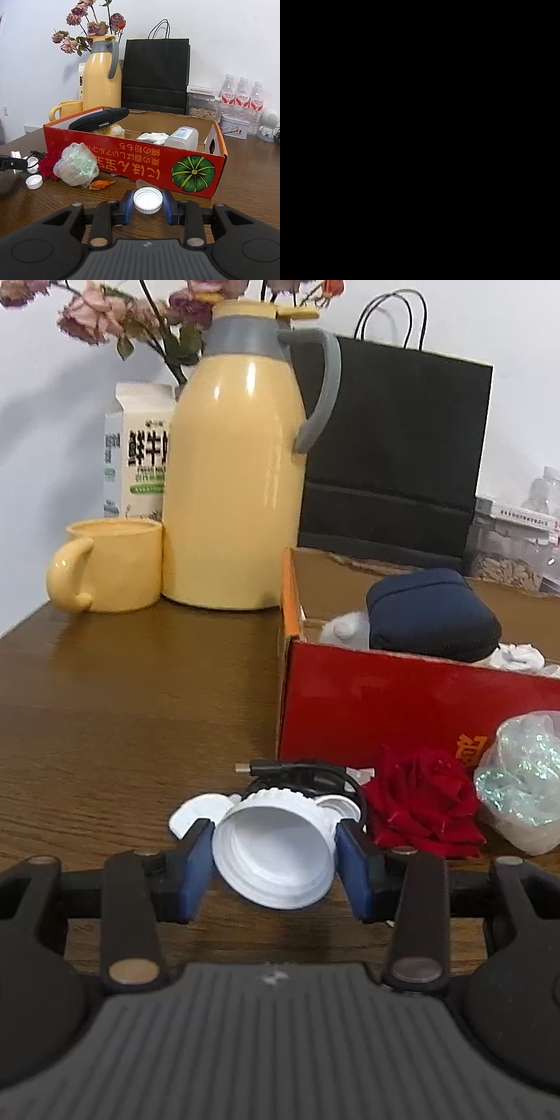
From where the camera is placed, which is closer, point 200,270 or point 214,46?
point 200,270

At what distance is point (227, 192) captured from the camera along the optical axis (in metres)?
0.228

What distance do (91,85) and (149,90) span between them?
0.710 feet

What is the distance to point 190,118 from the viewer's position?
16.02 inches

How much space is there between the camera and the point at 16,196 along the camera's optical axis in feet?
0.629

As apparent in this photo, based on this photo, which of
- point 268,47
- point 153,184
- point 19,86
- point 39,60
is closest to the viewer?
point 153,184

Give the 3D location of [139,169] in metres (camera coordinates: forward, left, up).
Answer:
(0.238, 0.001, -0.043)

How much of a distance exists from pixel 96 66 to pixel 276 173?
598 mm

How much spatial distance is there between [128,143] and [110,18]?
0.533m

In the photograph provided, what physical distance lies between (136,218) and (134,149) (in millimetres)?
92

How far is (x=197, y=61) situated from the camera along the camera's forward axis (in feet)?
1.974

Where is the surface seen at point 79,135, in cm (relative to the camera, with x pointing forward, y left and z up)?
(25.4, 9.8, 0.9)

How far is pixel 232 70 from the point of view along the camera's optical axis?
1.832 ft

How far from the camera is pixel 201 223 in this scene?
6.5cm

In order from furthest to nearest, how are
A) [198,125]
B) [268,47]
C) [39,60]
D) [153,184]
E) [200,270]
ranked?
[39,60]
[268,47]
[198,125]
[153,184]
[200,270]

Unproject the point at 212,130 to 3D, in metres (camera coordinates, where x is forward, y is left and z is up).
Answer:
(0.361, -0.169, 0.024)

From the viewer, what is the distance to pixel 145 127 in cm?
46.1

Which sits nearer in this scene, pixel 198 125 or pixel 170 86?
pixel 198 125

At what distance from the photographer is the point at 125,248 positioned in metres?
0.049

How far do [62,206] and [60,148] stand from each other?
12.9 centimetres

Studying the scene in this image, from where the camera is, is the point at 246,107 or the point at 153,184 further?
the point at 246,107

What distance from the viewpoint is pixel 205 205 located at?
0.201m

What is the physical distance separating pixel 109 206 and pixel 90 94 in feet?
1.620
